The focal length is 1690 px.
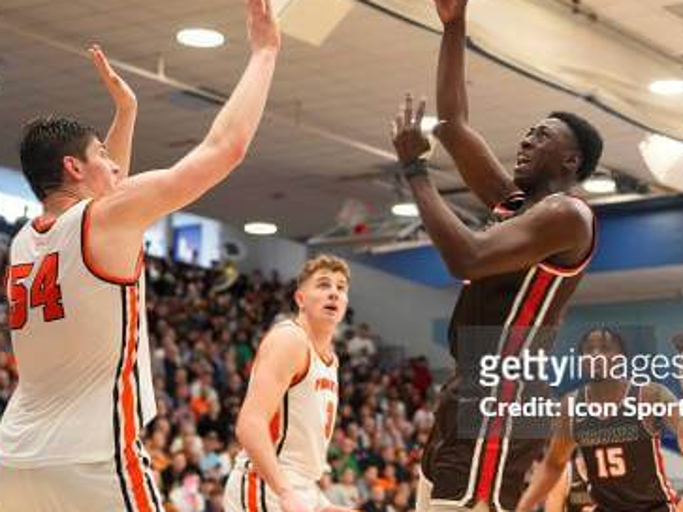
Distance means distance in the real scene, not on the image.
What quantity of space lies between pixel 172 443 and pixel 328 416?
10.6 meters

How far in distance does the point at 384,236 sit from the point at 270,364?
581 inches

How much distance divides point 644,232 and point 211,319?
20.4 feet

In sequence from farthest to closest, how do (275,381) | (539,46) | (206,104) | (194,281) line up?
(194,281) > (206,104) > (539,46) > (275,381)

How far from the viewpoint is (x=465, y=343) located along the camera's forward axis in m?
5.69

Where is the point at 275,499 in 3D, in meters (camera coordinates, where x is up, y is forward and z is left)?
(-1.04, 7.19, 0.28)

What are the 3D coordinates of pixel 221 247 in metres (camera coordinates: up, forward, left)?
(0.14, 28.05, 2.00)

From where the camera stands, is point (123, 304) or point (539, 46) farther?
point (539, 46)

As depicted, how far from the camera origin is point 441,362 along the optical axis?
2887 centimetres

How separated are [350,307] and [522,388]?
23.0m

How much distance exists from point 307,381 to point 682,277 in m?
17.8

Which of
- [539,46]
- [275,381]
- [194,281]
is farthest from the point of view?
[194,281]

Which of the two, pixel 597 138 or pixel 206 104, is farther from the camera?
pixel 206 104

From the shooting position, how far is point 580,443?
9538 mm

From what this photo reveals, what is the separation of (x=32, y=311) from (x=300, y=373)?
2404 millimetres

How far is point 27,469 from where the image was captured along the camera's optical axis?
191 inches

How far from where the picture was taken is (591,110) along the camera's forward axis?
18650 mm

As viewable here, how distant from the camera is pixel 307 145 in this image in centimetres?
2044

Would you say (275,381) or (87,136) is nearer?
(87,136)

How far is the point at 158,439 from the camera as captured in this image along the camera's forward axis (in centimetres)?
1644

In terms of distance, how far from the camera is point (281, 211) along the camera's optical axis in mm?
24631

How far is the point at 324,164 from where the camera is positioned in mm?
21470

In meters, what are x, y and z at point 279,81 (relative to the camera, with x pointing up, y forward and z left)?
(1.80, 17.46, 0.64)
